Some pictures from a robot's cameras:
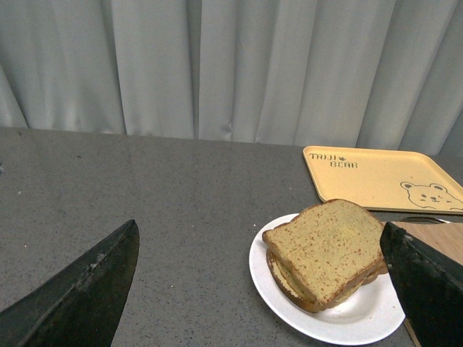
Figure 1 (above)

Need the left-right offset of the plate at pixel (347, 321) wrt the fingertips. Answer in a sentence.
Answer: In the left-right direction, the plate at pixel (347, 321) is displaced from the claw by 12.6 cm right.
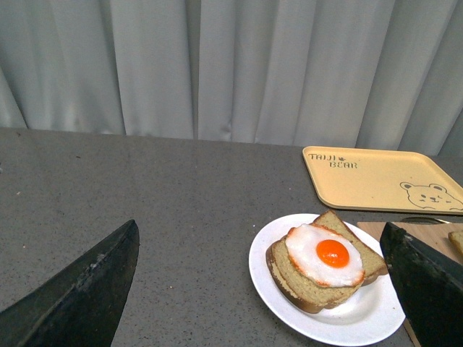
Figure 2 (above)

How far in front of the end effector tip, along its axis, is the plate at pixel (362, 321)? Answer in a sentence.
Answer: Along the tool axis, the plate at pixel (362, 321) sits beyond the tool tip by 12.6 cm.
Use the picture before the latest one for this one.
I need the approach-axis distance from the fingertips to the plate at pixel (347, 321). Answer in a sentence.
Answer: Looking down the gripper's axis, the fingertips are behind the plate at pixel (347, 321) by 12.7 cm.
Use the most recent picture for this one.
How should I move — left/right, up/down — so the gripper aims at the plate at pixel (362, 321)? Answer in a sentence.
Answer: The alignment correction needed for the plate at pixel (362, 321) in the gripper's frame is 14.3 cm right and 24.5 cm down.
